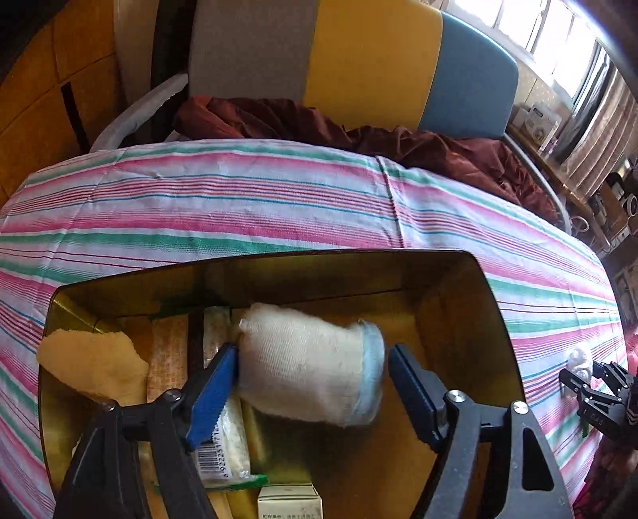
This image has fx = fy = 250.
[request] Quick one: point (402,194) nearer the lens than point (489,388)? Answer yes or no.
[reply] no
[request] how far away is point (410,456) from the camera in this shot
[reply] 11.6 centimetres
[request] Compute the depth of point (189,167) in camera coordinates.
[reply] 21.4 centimetres
